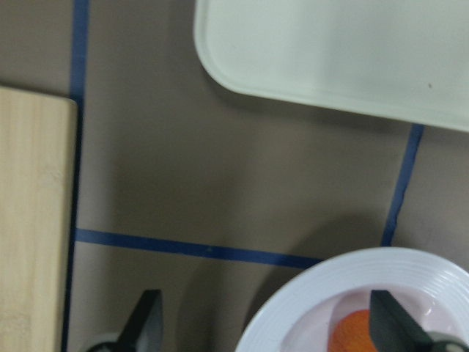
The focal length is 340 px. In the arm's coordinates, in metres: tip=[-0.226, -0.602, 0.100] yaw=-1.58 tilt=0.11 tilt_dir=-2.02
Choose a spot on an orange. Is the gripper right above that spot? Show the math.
Orange: pixel (350, 335)
Spot straight below the gripper: (240, 230)
Error right in the picture ≈ 0.084 m
Error up in the picture ≈ -0.085 m
Picture right, in the arm's axes = (cos(yaw), sin(yaw)) = (cos(-1.58), sin(-1.58)) = (-0.009, -1.000)
Picture up, in the arm's axes = (-sin(yaw), cos(yaw)) = (1.000, -0.009)
Move = error right * picture right + error up * picture up = 0.084 * (-0.009, -1.000) + (-0.085) * (1.000, -0.009) = (-0.086, -0.083) m
Goal = tip + move = (-0.226, -0.602) + (-0.086, -0.083) = (-0.312, -0.685) m
Distance to move = sqrt((-0.086)^2 + (-0.083)^2) = 0.120 m
Lined up (within 0.02 m)? 0.120 >= 0.02, so no
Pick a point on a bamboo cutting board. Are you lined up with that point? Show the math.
Bamboo cutting board: pixel (38, 122)
Spot straight below the gripper: (240, 230)
Error right in the picture ≈ -0.136 m
Error up in the picture ≈ 0.086 m
Picture right, in the arm's axes = (cos(yaw), sin(yaw)) = (cos(-1.58), sin(-1.58)) = (-0.009, -1.000)
Picture up, in the arm's axes = (-sin(yaw), cos(yaw)) = (1.000, -0.009)
Move = error right * picture right + error up * picture up = -0.136 * (-0.009, -1.000) + 0.086 * (1.000, -0.009) = (0.087, 0.135) m
Goal = tip + move = (-0.226, -0.602) + (0.087, 0.135) = (-0.139, -0.467) m
Distance to move = sqrt(0.087^2 + 0.135^2) = 0.161 m
Lined up (within 0.02 m)? 0.161 >= 0.02, so no
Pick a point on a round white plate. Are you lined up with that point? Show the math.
Round white plate: pixel (295, 322)
Spot straight below the gripper: (240, 230)
Error right in the picture ≈ 0.040 m
Error up in the picture ≈ -0.073 m
Picture right, in the arm's axes = (cos(yaw), sin(yaw)) = (cos(-1.58), sin(-1.58)) = (-0.009, -1.000)
Picture up, in the arm's axes = (-sin(yaw), cos(yaw)) = (1.000, -0.009)
Move = error right * picture right + error up * picture up = 0.040 * (-0.009, -1.000) + (-0.073) * (1.000, -0.009) = (-0.073, -0.039) m
Goal = tip + move = (-0.226, -0.602) + (-0.073, -0.039) = (-0.299, -0.641) m
Distance to move = sqrt((-0.073)^2 + (-0.039)^2) = 0.083 m
Lined up (within 0.02 m)? 0.083 >= 0.02, so no
